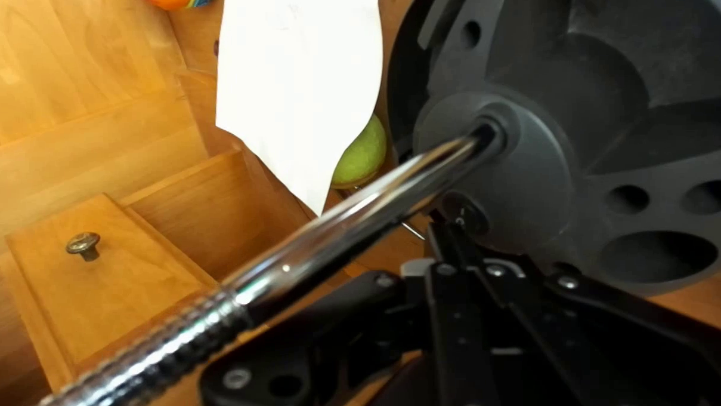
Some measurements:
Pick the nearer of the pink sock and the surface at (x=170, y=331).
I can't spot any pink sock.

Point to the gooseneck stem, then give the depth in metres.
(x=349, y=230), 0.111 meters

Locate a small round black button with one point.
(x=470, y=214)

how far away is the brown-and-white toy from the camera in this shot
I can't answer that: there isn't a brown-and-white toy in the photo.

